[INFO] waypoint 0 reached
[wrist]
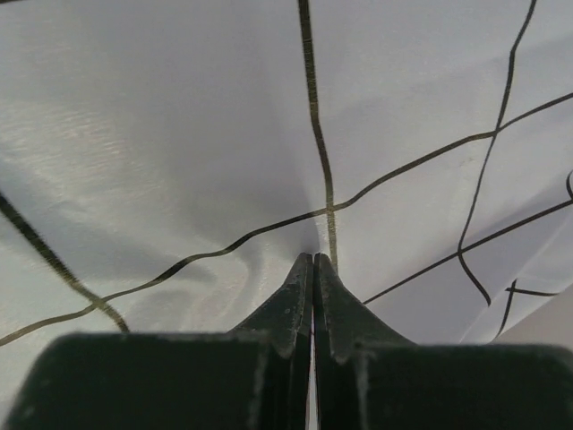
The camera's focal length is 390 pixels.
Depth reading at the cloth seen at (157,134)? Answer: 10.1 cm
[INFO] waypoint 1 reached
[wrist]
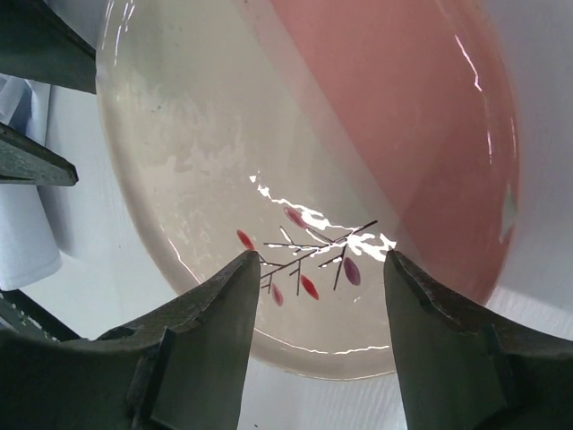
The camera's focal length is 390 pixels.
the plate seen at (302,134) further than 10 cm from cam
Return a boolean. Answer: true
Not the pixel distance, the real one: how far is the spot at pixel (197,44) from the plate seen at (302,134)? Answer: 6.7 cm
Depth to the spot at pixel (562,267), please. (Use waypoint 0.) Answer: 25.5 cm
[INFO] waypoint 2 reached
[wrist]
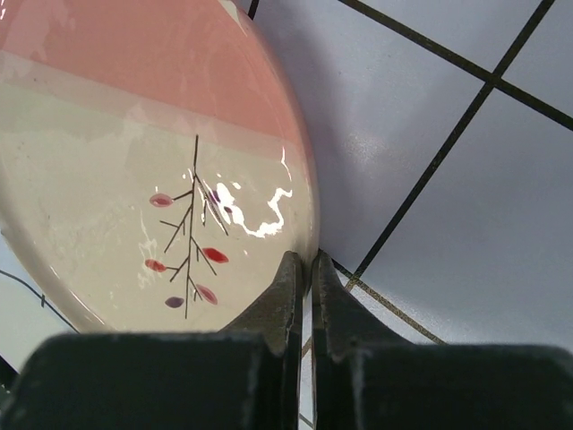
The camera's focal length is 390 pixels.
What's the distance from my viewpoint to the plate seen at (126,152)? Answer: 18.3 cm
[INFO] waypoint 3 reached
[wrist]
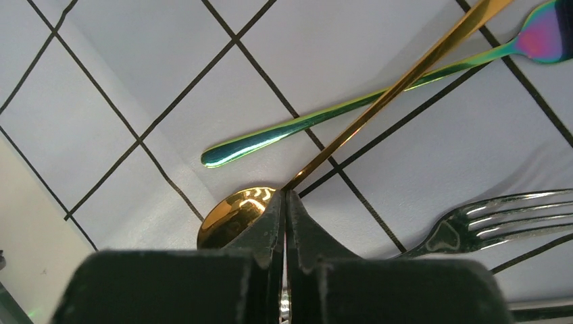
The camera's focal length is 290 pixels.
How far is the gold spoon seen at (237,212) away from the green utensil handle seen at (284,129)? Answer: 5.0 cm
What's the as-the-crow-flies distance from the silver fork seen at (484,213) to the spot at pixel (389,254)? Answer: 4.6 cm
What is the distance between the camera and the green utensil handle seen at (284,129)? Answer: 14.4 cm
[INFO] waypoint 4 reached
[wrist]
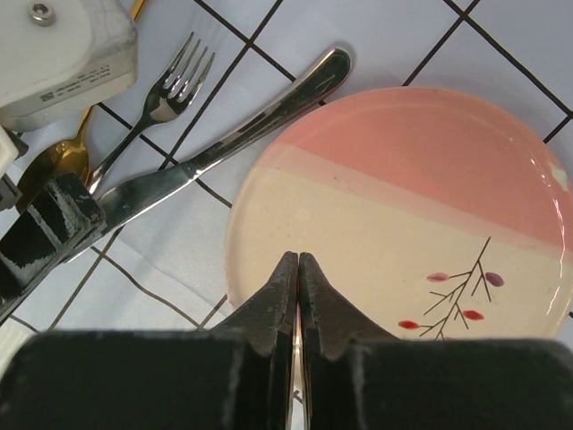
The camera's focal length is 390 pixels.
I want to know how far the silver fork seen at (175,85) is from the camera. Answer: 22.7 cm
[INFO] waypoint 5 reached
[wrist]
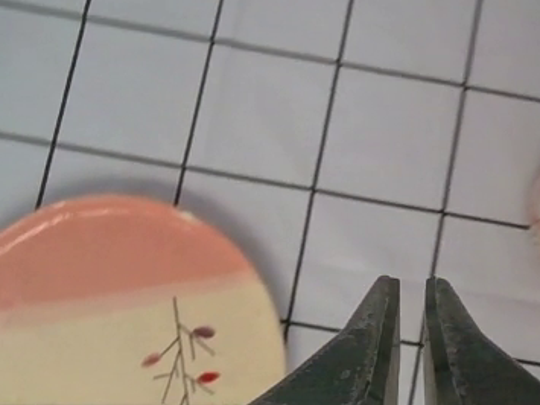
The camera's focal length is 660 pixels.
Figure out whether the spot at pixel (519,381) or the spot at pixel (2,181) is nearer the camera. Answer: the spot at pixel (519,381)
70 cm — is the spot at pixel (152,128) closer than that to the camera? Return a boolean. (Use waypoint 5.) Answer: true
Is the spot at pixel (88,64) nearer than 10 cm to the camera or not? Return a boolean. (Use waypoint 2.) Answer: false
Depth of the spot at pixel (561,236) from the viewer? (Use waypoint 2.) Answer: 11.2 cm
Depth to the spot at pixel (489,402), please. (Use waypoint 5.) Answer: 7.4 cm
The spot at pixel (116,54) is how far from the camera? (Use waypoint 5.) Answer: 44.8 cm
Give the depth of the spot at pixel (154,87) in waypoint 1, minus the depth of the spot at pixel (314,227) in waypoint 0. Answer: 5.5 cm
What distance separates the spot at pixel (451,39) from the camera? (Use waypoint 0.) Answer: 12.0 cm
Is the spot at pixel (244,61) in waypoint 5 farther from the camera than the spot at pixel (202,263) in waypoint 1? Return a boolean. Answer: true
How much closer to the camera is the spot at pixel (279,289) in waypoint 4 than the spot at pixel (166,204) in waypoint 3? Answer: 7.3 cm
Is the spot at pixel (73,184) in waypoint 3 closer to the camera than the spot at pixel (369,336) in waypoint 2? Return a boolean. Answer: false
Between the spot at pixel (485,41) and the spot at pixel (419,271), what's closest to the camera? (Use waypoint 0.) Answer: the spot at pixel (485,41)
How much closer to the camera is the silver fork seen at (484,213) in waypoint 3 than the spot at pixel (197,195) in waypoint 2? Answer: 4.0 cm
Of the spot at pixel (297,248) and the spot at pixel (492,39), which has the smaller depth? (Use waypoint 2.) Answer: the spot at pixel (492,39)
